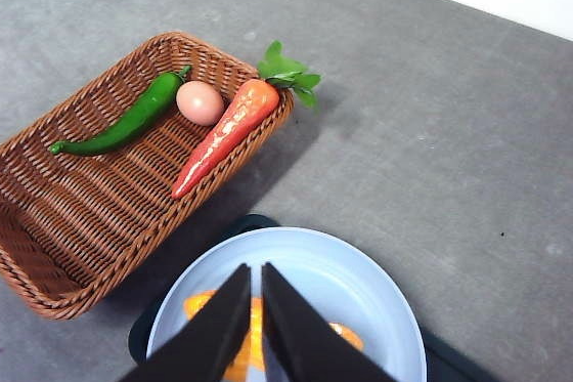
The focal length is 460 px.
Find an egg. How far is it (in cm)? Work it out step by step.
Location: (199, 100)
Opposite edges: (185, 117), (214, 89)
Span in the image = sqrt((214 - 185)^2 + (117 - 89)^2) = 40 px
True span ≈ 4.1 cm
Depth = focal length * true span / span in the image = 460 * 4.1 / 40 = 47.1 cm
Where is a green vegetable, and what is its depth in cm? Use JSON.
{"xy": [282, 72], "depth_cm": 44.1}
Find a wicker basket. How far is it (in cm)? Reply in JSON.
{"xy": [64, 223], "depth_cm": 43.6}
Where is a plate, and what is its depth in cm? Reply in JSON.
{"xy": [340, 280], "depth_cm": 38.0}
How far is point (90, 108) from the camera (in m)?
0.477
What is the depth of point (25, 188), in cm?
45.2
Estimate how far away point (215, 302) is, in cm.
9.5
